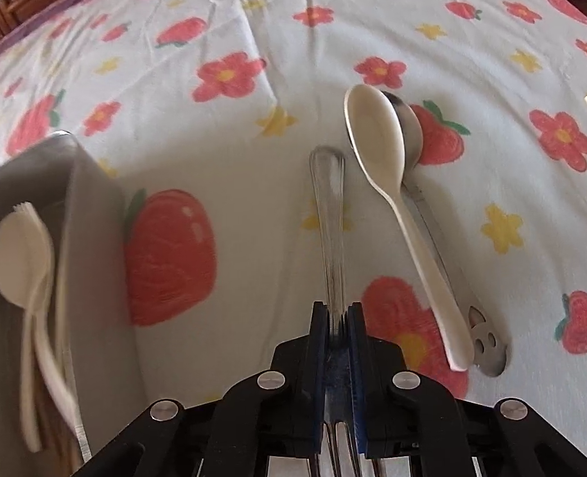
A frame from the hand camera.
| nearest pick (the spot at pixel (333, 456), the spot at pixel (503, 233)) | the spot at pixel (333, 456) |
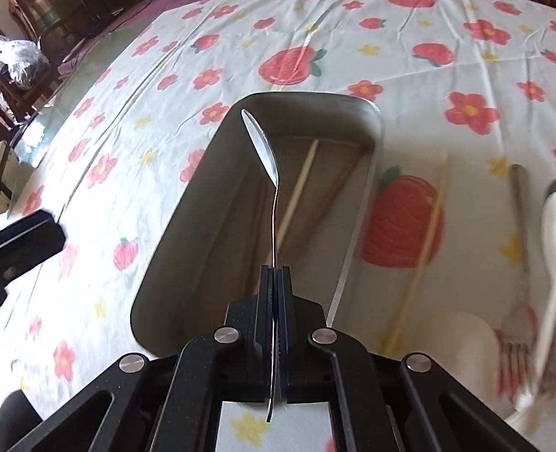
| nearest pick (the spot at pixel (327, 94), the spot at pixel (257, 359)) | the spot at pixel (257, 359) |
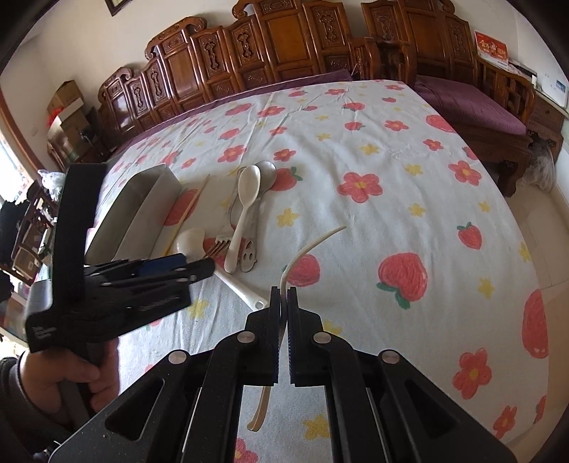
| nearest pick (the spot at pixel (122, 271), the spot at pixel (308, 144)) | the spot at pixel (122, 271) |
